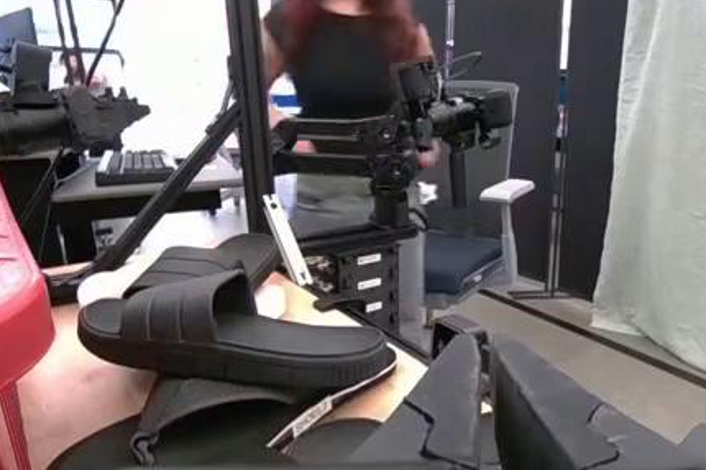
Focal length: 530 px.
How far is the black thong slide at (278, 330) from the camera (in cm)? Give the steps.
Real size: about 23.1 cm
Edges: (83, 310), (385, 341)
Apparent size = sqrt((385 - 83)^2 + (341 - 310)^2) = 304 px
Distance from the camera = focal length * real size / apparent size = 530 * 23.1 / 304 = 40.3 cm
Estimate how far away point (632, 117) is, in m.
2.292
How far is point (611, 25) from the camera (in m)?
2.352
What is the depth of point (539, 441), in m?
0.072
